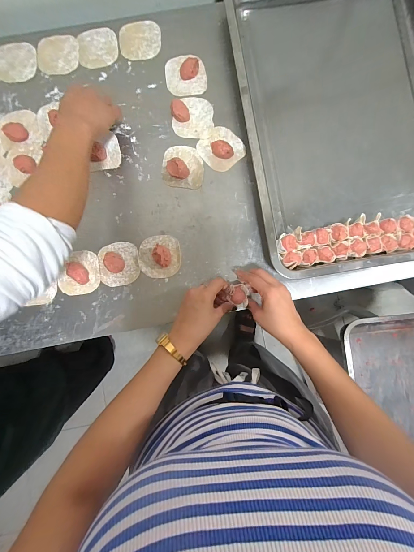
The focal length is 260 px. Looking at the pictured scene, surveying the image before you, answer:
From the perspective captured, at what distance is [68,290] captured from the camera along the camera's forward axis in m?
0.477

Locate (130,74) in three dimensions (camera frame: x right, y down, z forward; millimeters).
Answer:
(-149, -391, 509)

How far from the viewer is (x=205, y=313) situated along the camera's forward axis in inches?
15.81

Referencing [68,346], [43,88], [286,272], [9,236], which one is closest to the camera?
[9,236]

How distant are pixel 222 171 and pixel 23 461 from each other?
0.705 metres

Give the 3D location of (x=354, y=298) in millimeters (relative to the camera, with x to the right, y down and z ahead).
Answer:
(708, 106, 1259)

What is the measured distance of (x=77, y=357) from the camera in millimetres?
946

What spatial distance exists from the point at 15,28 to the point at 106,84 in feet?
0.830

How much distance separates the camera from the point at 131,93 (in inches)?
19.80

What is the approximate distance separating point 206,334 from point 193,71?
19.34 inches

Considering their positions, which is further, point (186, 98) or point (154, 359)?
point (186, 98)

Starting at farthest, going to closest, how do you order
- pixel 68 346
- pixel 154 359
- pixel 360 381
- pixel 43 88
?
pixel 68 346, pixel 360 381, pixel 43 88, pixel 154 359

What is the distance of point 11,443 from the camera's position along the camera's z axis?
1.624 feet

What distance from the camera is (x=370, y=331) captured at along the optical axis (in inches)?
32.05

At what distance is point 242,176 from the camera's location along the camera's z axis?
500 millimetres

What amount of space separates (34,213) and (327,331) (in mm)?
1294

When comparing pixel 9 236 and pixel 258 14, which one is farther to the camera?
pixel 258 14

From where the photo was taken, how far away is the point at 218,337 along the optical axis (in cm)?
124.3

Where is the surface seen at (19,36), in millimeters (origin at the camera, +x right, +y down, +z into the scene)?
(-395, -506, 554)

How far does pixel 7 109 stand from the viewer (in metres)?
0.498

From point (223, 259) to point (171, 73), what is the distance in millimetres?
376

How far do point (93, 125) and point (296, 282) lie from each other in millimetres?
423

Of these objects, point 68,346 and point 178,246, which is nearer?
point 178,246
